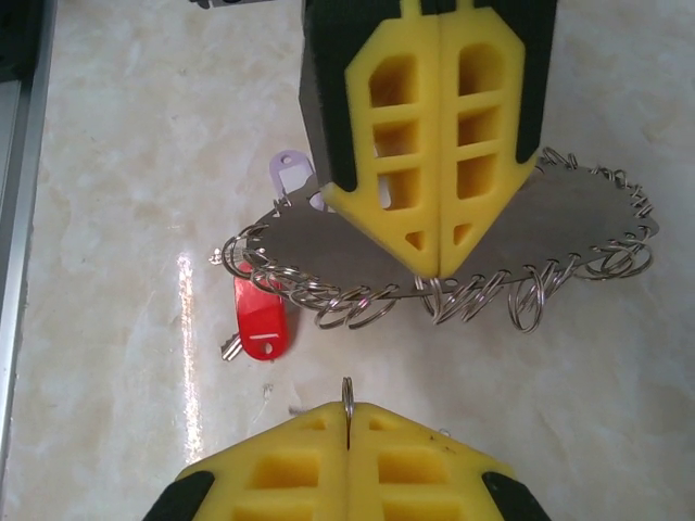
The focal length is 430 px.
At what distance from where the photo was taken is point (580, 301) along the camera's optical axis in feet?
0.670

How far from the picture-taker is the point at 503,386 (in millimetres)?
192

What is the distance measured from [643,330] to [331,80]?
19.3 cm

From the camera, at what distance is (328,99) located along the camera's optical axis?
8.6 centimetres

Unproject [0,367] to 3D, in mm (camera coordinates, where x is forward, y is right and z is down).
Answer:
(208, -171, 50)

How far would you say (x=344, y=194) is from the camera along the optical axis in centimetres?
9.7

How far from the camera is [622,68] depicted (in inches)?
10.01

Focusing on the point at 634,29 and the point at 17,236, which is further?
the point at 634,29

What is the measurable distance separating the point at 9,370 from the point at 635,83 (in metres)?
0.375

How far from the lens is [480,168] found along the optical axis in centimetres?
10.7

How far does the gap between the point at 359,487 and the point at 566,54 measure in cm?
28.9

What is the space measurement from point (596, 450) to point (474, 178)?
14.4 cm

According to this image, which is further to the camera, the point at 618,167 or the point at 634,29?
the point at 634,29

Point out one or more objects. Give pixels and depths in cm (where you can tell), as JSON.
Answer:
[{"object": "small split ring", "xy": [348, 395]}, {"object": "red key", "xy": [261, 320], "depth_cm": 19.3}, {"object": "keyring", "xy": [529, 301]}]

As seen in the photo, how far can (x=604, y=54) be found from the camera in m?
0.259

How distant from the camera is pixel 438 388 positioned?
0.635 feet

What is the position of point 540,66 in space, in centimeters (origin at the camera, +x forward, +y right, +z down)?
(9.3, 4.2, -4.3)

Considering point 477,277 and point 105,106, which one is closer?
point 477,277
